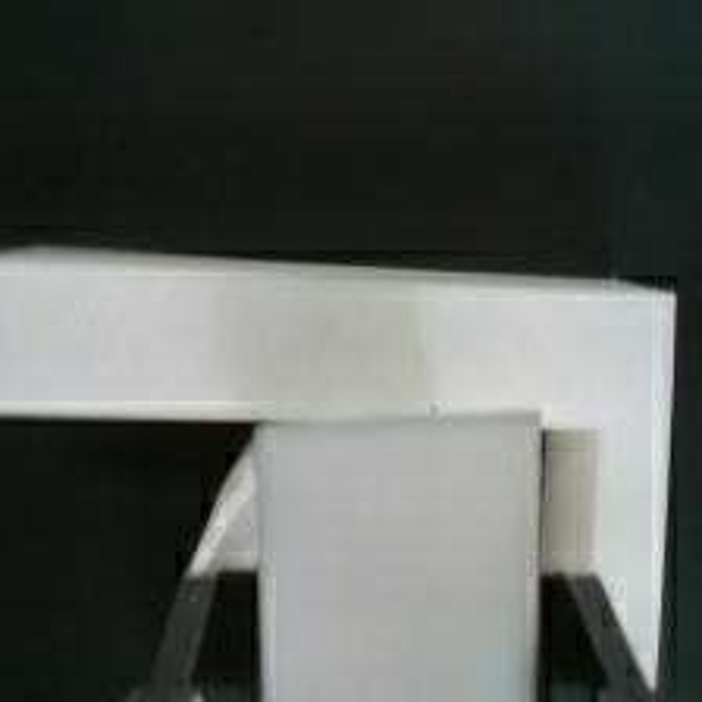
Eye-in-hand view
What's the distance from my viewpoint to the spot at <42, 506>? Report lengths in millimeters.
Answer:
147
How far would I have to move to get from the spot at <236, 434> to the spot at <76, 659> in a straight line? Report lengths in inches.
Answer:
2.5
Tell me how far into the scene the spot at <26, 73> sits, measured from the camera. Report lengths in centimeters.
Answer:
13.8
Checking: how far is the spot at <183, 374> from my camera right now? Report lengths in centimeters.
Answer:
11.7
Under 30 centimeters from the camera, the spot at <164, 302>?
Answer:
Yes
